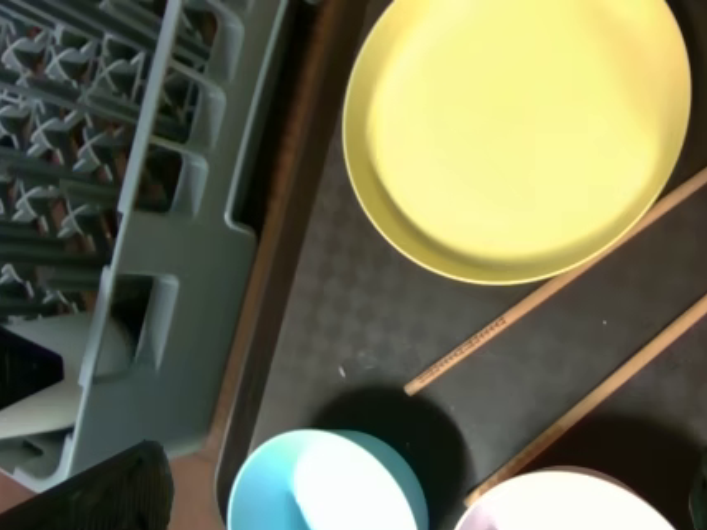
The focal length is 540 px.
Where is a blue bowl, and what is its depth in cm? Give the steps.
Pixel: (327, 517)
Edge pixels: (228, 511), (427, 511)
Apparent size = 427 - 228 = 199 px
Physical size: about 11.7 cm
Depth = focal length * physical size / apparent size = 540 * 11.7 / 199 = 31.7 cm
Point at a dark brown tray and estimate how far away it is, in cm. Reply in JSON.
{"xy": [360, 319], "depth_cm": 33.1}
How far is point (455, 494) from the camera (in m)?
0.310
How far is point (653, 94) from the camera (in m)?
0.267
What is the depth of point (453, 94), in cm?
30.9
